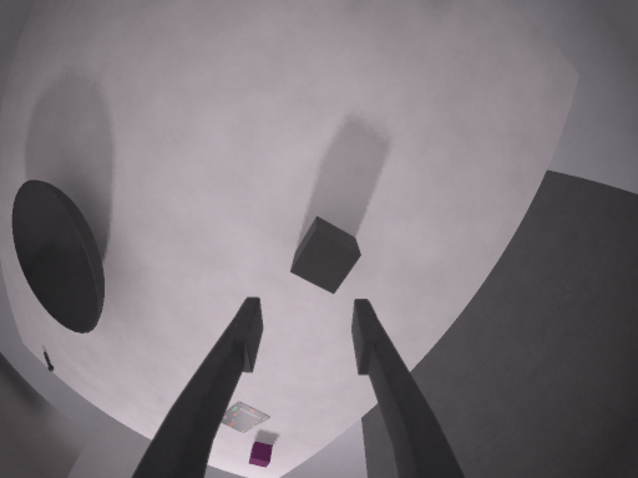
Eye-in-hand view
**Question:** Which is closer to the gripper's fingertips, the bowl at x=59, y=255 or the card at x=243, y=417?
**Answer:** the card

**Question:** Sideways adjustment for the block at x=261, y=454? A rough figure will do.
**Answer:** left 9 centimeters

**Question:** Should you shift left or right to be lined up with the block at x=325, y=255?
**Answer:** right

**Question:** Lateral shift needed to align the end effector with the point at x=454, y=268? A rough figure will do.
**Answer:** right 14 centimeters

**Question:** After a 10 centimeters push forward along its pointing axis, is the end effector still shy of the block at x=261, y=454?
**Answer:** no

**Question:** Relative to the gripper's current aim, how far over and up or down is the point at x=470, y=41? A rough figure will do.
**Answer:** right 14 centimeters, up 19 centimeters

